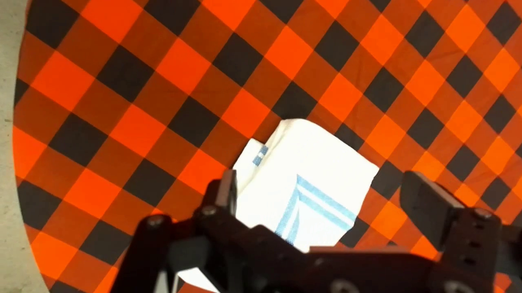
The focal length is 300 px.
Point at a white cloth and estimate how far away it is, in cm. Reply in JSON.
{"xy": [305, 176], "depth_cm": 32.9}
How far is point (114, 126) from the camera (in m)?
0.302
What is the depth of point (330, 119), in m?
0.349
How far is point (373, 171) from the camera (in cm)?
36.4
